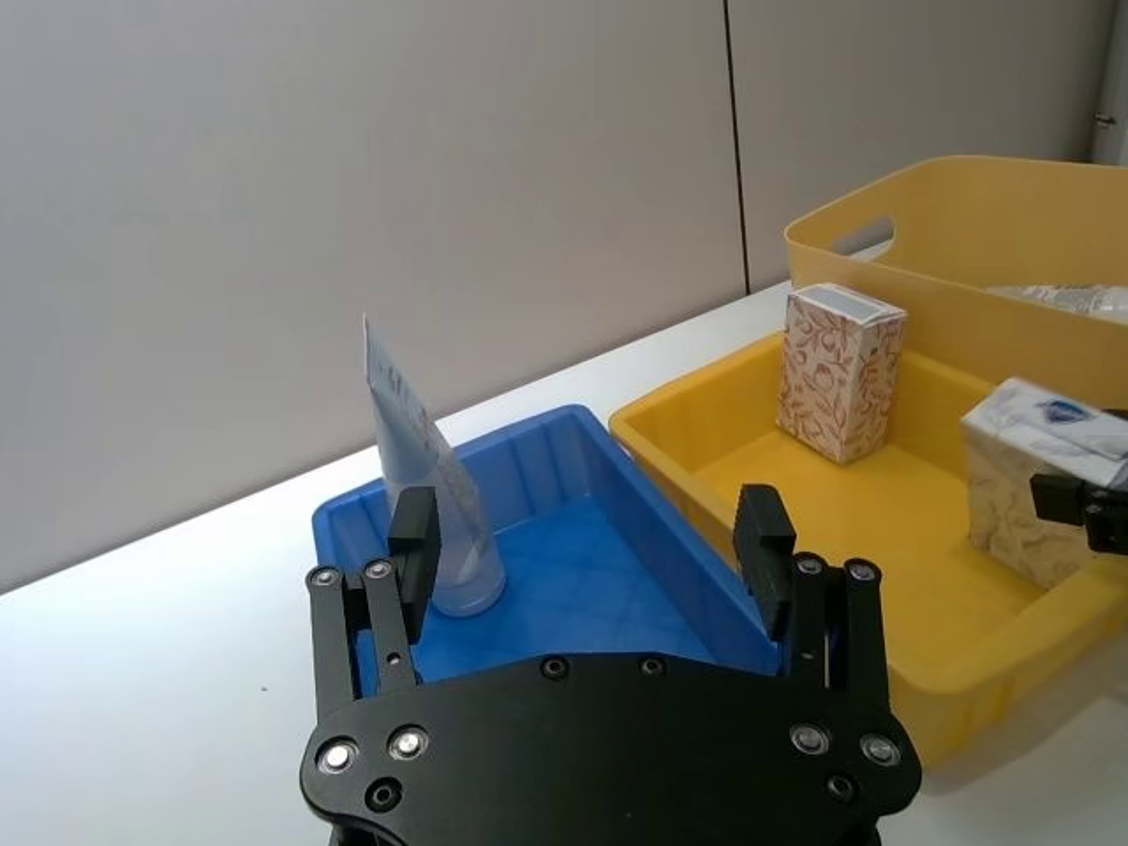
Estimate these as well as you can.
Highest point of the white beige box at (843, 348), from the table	10.8 centimetres
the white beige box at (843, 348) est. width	6.7 centimetres
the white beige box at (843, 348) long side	10.5 centimetres
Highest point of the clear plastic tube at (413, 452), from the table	16.3 centimetres
